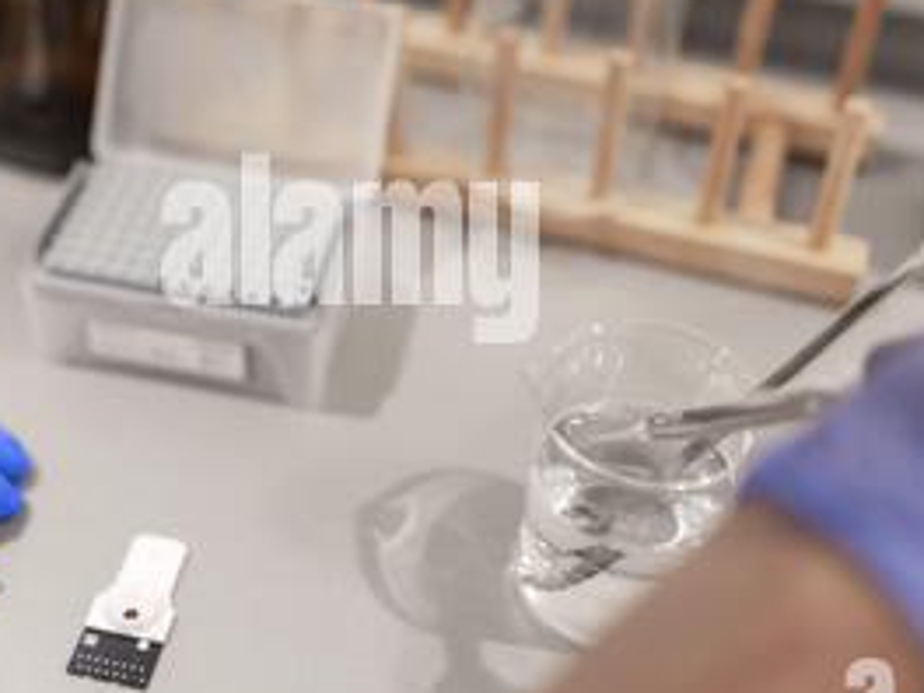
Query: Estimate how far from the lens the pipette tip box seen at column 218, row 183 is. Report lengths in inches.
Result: 30.6
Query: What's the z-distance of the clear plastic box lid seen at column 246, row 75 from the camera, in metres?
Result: 0.791
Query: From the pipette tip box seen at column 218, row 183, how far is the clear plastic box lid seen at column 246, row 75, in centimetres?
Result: 4.6
